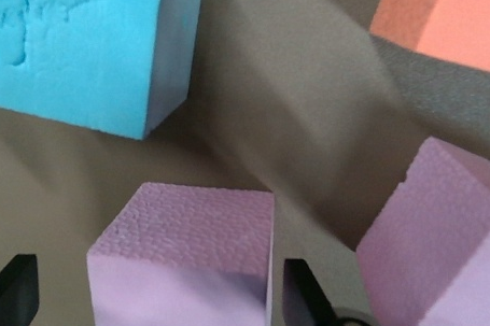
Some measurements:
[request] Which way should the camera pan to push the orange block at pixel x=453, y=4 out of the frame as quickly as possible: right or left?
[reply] left
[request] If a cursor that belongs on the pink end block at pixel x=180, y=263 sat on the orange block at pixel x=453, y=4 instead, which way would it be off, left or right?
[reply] right
